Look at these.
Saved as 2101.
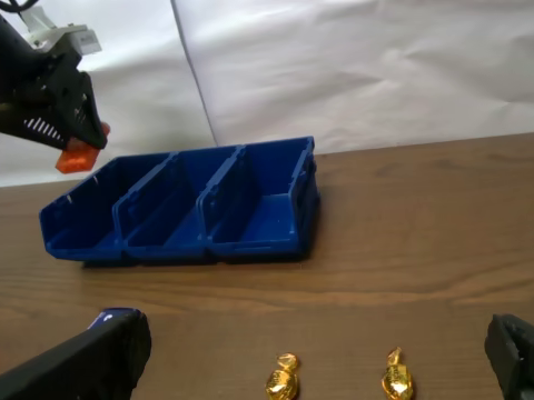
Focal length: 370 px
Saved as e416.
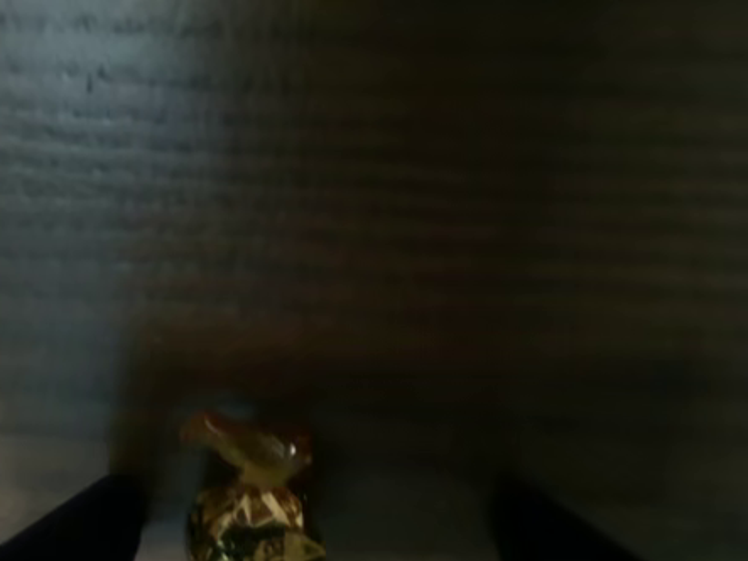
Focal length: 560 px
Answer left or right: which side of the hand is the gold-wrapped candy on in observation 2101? right
